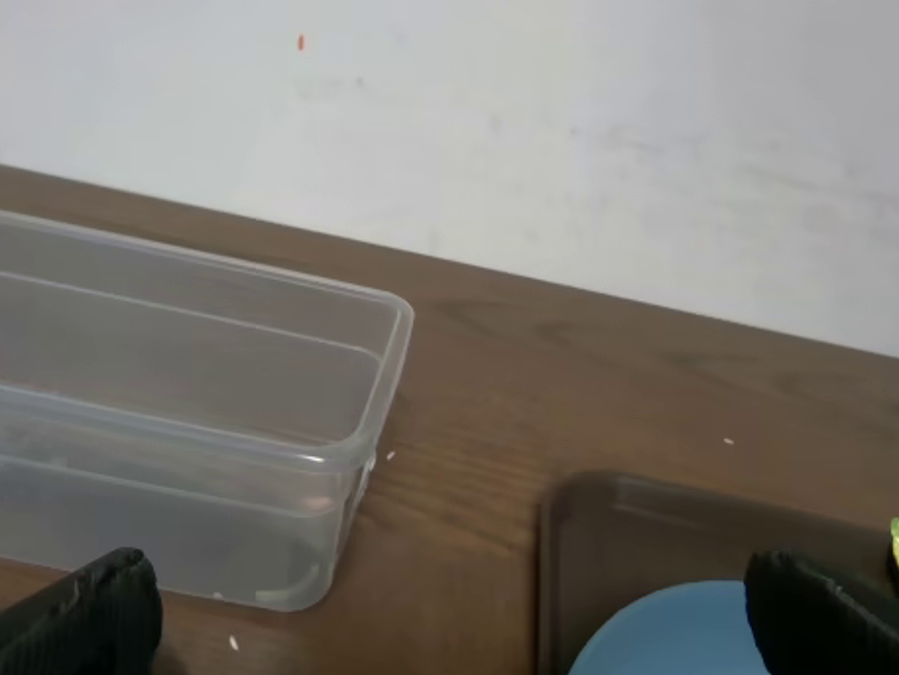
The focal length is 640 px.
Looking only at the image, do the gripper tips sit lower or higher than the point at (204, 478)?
The gripper tips are lower in the image.

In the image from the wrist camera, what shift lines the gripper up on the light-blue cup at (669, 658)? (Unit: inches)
Shift it 3.9 inches right and 6.8 inches down.

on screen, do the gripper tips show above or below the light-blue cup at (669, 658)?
In the picture, the gripper tips are above the light-blue cup at (669, 658).

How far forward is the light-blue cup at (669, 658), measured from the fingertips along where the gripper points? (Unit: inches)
Something like 4.9 inches.

